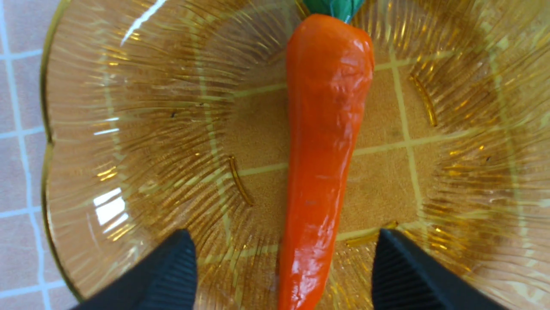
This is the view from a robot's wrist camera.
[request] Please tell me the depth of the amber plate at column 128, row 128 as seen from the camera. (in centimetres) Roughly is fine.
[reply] 18 centimetres
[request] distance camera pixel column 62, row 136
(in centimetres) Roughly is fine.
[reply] 16 centimetres
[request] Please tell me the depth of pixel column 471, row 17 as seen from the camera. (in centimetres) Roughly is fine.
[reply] 18 centimetres
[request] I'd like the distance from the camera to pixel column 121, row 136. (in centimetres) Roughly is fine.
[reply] 18 centimetres
